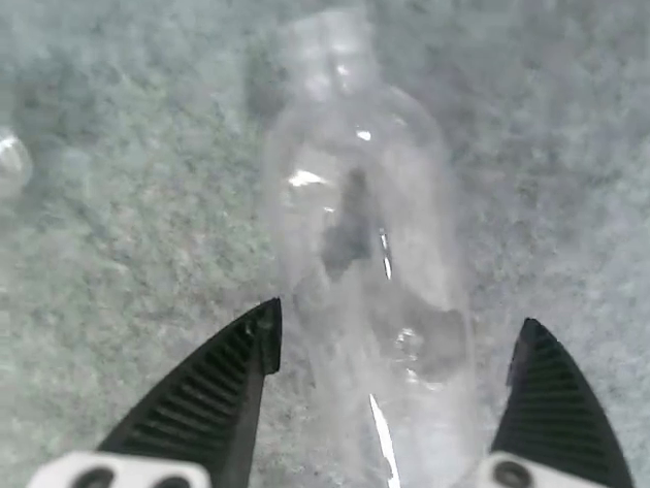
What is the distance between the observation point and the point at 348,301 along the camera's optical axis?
140 millimetres

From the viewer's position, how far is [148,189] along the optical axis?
0.431 ft

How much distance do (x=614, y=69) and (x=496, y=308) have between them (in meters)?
0.070

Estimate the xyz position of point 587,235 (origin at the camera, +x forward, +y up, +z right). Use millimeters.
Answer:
(128, 2, 73)

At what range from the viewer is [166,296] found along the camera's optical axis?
0.142 meters

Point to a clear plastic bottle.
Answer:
(357, 201)

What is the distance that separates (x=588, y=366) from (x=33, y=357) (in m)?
0.176

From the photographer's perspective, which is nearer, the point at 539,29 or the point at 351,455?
the point at 539,29

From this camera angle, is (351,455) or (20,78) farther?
(351,455)

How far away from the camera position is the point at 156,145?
0.127m

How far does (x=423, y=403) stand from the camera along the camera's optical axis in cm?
15.0

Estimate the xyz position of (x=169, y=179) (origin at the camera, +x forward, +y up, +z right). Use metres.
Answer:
(0.130, 0.018, -0.043)

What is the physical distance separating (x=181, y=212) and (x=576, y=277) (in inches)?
4.51

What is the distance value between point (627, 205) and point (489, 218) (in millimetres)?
37

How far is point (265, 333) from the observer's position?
0.376 ft

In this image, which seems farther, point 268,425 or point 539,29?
point 268,425

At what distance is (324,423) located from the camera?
159 millimetres

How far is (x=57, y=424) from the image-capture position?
0.159 m
